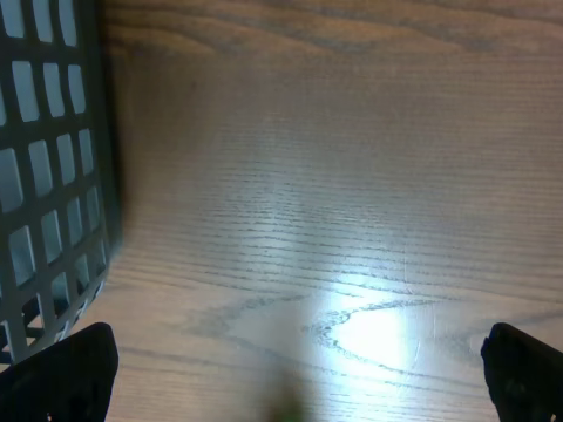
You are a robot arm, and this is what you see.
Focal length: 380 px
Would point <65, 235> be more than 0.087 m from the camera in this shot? Yep.
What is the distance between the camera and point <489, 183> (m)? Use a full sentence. The range from the camera to point <489, 183> is 0.261 m.
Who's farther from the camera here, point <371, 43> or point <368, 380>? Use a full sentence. In this photo, of point <371, 43> and point <368, 380>, the more distant one is point <368, 380>.
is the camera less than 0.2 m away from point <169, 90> Nope.
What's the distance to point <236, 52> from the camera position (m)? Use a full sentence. Along the camera's viewing axis, point <236, 52> is 0.254 m out.
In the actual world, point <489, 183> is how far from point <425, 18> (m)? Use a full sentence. From point <489, 183> to point <425, 18> it is 0.119 m.
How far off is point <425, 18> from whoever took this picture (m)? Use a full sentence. Point <425, 18> appears at a camera distance of 0.234 m.
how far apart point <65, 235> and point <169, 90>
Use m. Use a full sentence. Measured point to point, point <65, 235> and point <169, 90> are 0.119 m apart.
